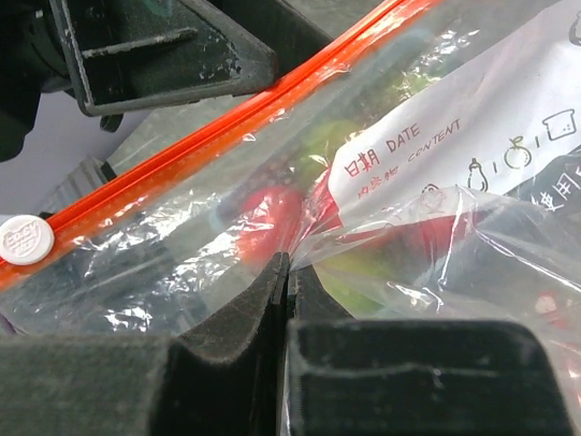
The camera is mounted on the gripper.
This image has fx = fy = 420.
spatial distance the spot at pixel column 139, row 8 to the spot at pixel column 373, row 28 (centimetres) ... 10.0
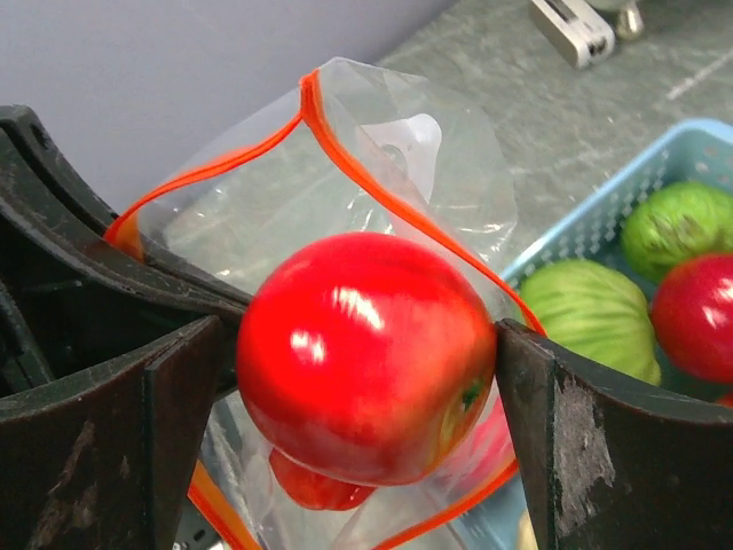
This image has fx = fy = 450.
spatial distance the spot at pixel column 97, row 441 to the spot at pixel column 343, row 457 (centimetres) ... 5.8
